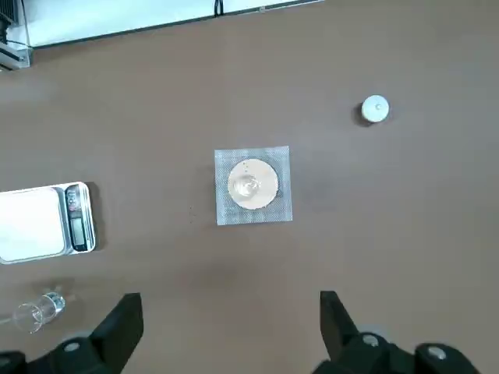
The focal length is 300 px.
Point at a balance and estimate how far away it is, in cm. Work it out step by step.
Pixel: (43, 222)
Edge pixels: (40, 187), (49, 257)
Apparent size = √((49 - 40)² + (257 - 187)²) = 71 px
Real size ≈ 14.5 cm
Distance from the camera = focal length × real size / apparent size = 300 × 14.5 / 71 = 61.3 cm
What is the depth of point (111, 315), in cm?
11.8
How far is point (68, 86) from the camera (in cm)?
64.5
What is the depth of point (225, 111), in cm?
63.0
